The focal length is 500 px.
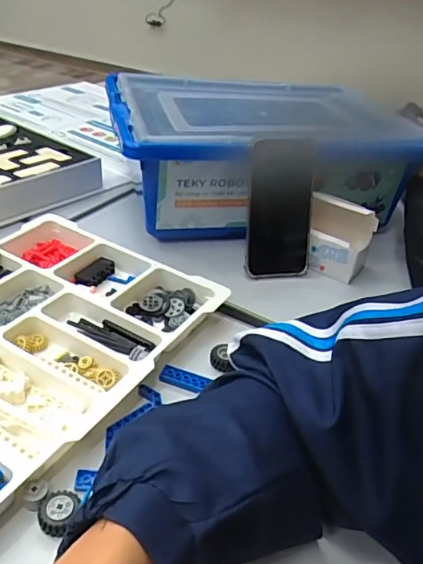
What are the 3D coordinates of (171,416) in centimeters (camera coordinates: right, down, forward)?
(-2.3, 7.8, 28.9)

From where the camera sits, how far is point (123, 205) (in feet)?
2.481

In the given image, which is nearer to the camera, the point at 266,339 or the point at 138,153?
the point at 266,339

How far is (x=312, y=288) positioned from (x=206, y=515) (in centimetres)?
42.1

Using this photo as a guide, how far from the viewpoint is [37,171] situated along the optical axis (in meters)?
0.691

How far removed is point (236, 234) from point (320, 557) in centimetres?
42.4

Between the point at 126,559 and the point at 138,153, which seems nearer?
the point at 126,559

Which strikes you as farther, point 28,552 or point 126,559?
point 28,552

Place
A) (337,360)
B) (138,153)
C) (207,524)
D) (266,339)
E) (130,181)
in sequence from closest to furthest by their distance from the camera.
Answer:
(207,524) → (337,360) → (266,339) → (138,153) → (130,181)

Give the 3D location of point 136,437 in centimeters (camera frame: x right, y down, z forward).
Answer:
(-4.0, 8.4, 26.9)

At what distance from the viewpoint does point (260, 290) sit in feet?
1.989

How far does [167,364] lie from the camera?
1.533ft

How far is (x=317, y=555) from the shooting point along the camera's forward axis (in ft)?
1.108

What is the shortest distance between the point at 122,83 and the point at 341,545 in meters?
0.638

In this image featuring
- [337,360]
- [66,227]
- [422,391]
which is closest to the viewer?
[422,391]

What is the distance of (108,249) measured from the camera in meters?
0.594

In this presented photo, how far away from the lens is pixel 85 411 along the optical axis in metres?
0.401

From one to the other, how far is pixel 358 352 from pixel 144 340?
229 mm

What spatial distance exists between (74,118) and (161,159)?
558 millimetres

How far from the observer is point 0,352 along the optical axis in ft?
1.463

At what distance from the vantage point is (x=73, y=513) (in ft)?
1.103

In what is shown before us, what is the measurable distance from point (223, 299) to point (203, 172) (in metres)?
0.169

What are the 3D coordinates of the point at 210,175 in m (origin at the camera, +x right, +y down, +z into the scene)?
(-0.001, -0.129, 0.611)
